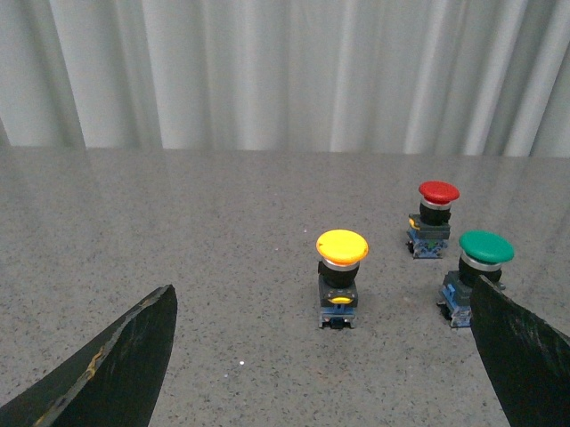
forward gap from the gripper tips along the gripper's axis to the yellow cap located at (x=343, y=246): 6 in
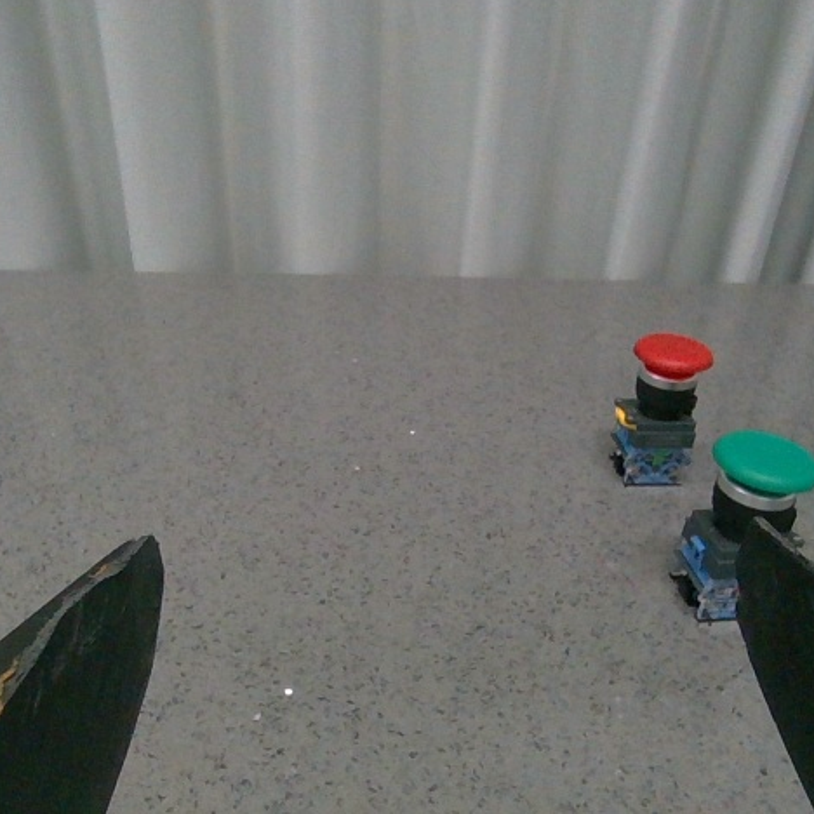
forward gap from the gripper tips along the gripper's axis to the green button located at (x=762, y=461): 6 in
